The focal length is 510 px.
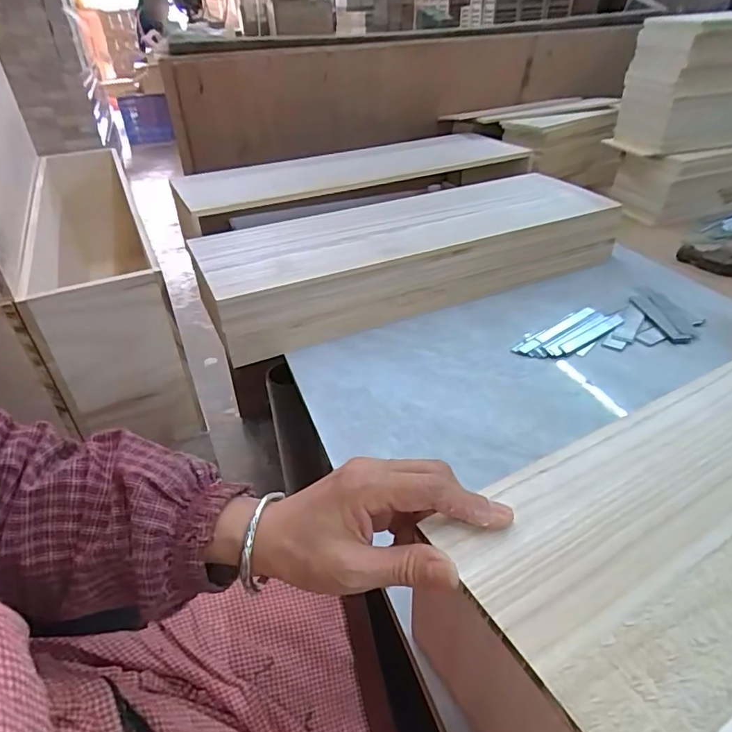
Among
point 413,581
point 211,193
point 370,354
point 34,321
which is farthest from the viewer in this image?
point 211,193

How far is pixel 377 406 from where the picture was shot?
0.54 meters

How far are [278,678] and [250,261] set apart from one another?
0.46 m

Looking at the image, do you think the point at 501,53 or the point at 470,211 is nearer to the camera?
the point at 470,211

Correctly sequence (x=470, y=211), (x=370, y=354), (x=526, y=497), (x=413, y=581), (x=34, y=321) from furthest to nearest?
(x=470, y=211) > (x=370, y=354) > (x=34, y=321) > (x=526, y=497) > (x=413, y=581)

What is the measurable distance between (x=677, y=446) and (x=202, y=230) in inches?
25.10

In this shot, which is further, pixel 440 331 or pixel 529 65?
pixel 529 65

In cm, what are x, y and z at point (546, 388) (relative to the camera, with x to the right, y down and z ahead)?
(19.8, 2.5, 56.0)

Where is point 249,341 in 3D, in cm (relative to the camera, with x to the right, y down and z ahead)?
(-13.9, -2.9, 60.1)

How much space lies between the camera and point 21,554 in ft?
0.91

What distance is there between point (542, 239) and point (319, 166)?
16.71 inches

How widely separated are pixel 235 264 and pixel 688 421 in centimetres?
50.8

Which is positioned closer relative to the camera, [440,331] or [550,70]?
[440,331]

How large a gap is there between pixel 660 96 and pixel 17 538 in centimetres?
103.0

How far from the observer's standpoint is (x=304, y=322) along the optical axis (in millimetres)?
620

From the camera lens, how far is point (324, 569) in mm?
258

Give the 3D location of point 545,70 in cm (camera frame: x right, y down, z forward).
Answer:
(38.2, -62.8, 110.3)

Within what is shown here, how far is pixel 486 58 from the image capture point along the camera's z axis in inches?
42.27

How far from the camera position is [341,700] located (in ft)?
1.50

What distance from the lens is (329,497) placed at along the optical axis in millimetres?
267

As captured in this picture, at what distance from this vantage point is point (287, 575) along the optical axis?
26.9 cm

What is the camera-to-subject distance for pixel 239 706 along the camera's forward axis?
392 millimetres

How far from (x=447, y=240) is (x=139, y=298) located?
390mm
